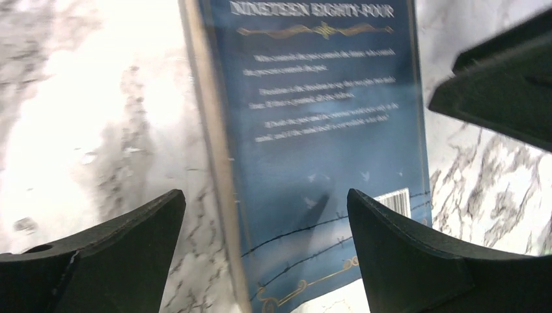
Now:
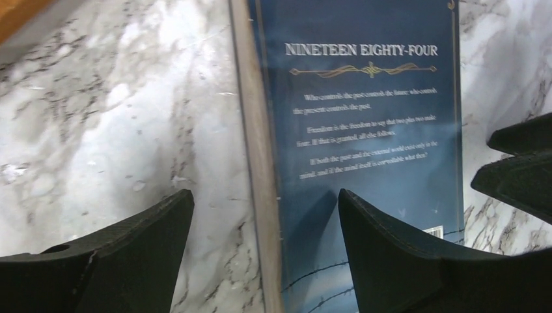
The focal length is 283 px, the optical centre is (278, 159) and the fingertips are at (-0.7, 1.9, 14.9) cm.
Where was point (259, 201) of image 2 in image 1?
[219, 170]
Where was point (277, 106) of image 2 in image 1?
[227, 67]
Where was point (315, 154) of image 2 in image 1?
[270, 116]
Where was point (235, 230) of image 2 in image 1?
[196, 201]
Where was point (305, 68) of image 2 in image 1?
[254, 27]
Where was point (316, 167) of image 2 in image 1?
[273, 130]
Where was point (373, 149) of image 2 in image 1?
[332, 111]
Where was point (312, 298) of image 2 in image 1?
[277, 264]
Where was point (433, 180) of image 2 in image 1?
[396, 143]
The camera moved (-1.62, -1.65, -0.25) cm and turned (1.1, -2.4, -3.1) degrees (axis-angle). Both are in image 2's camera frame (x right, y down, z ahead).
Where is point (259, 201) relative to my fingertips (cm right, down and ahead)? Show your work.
In image 1: (219, 170)
Lens distortion: small
With the camera's turn undone = (219, 170) rotated by (-1.1, 2.4, 3.1) degrees = (231, 172)
Disparity in y = 172 - 201 = -29 px
Pixels from centre = 172 - 159 = 13 px
Depth = (focal length · move down - pixels from centre · move ahead) / disparity = (283 · (-1.65) - 13 · (-0.25)) / (-29) = (-466.95 - (-3.25)) / (-29) = -463.7 / (-29) = 16.0 cm
Right of the camera = (x - centre x) · depth / focal length = (259 - 278) · 16.0 / 283 = -1.1 cm
Down from the camera = (y - centre y) · depth / focal length = (201 - 159) · 16.0 / 283 = 2.4 cm
Offset = (right, down, depth) - fingertips = (-1.1, 2.4, 16.0) - (-0.7, 1.9, 14.9) = (-0.4, 0.5, 1.1) cm
Between the fingers? maybe
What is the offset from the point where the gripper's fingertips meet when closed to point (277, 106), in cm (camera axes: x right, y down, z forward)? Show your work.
In image 1: (227, 67)
Lens distortion: small
With the camera's turn undone = (227, 67) rotated by (-1.1, 2.4, 3.1) degrees = (244, 71)
Disparity in y = 71 - 106 = -35 px
Pixels from centre = 71 - 159 = -88 px
Depth = (focal length · move down - pixels from centre · move ahead) / disparity = (283 · (-1.65) - (-88) · (-0.25)) / (-35) = (-466.95 - 22) / (-35) = -488.95 / (-35) = 14.0 cm
Right of the camera = (x - centre x) · depth / focal length = (277 - 278) · 14.0 / 283 = 0.0 cm
Down from the camera = (y - centre y) · depth / focal length = (106 - 159) · 14.0 / 283 = -2.6 cm
Offset = (right, down, depth) - fingertips = (0.0, -2.6, 14.0) - (-0.7, 1.9, 14.9) = (0.7, -4.5, -0.9) cm
Between the fingers? no
